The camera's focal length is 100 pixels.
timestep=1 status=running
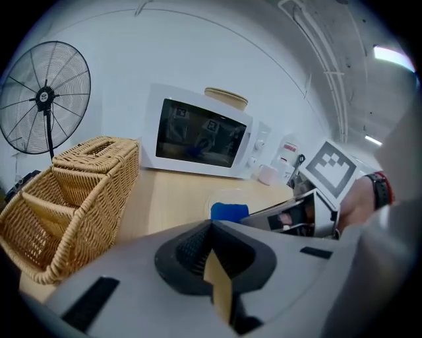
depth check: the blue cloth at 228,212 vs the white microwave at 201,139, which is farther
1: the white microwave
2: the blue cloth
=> 1
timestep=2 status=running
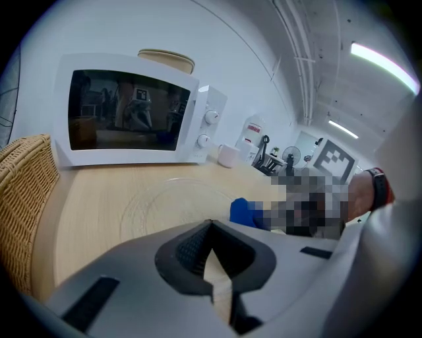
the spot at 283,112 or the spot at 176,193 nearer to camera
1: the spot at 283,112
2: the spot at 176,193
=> 2
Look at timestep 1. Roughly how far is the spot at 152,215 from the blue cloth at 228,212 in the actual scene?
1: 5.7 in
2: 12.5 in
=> 1
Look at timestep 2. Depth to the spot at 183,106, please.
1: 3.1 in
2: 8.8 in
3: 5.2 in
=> 2
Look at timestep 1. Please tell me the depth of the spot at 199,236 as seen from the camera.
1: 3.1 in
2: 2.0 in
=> 1
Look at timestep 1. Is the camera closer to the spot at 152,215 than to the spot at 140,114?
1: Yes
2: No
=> 1
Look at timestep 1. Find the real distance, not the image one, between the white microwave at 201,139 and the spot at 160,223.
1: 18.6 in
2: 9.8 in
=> 2
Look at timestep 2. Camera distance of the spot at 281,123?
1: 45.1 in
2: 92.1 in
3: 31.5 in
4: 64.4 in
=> 2
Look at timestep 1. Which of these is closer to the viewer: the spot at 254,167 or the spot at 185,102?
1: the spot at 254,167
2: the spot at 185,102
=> 2
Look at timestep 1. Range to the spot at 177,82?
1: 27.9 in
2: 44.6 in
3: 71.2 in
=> 1
